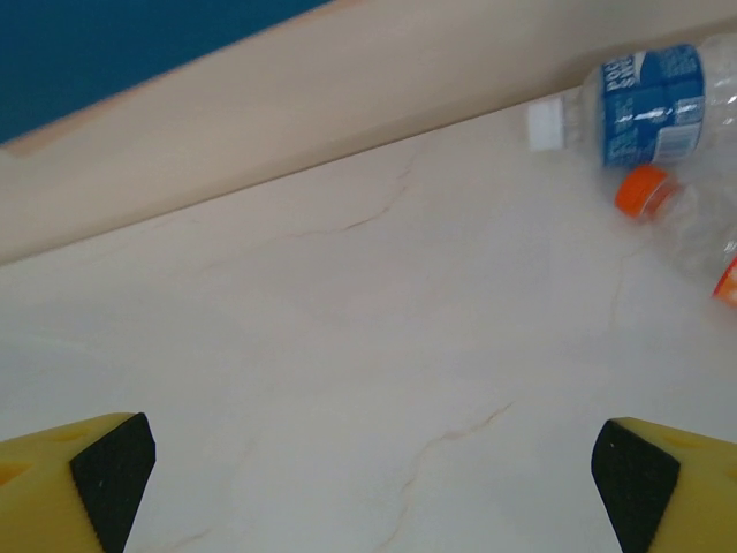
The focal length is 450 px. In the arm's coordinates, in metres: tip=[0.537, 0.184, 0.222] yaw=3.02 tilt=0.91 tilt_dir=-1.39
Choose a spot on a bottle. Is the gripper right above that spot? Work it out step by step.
Bottle: pixel (651, 106)
Spot straight below the gripper: (490, 452)
Offset right in the image ~ 0.107 m
Offset up in the image ~ 0.172 m
Image right, in the arm's axes = (cos(yaw), sin(yaw)) = (cos(3.02), sin(3.02)) = (-0.993, 0.121)
Image up, in the arm's axes = (-sin(yaw), cos(yaw)) = (-0.121, -0.993)
Move = offset right * image right + offset up * image up = 0.107 * (-0.993, 0.121) + 0.172 * (-0.121, -0.993) = (-0.127, -0.158) m
Target = tip + move = (0.537, 0.184) + (-0.127, -0.158) = (0.410, 0.026) m
Distance to move = sqrt((-0.127)**2 + (-0.158)**2) = 0.203 m
Lined up (within 0.02 m)? 0.203 >= 0.02, so no
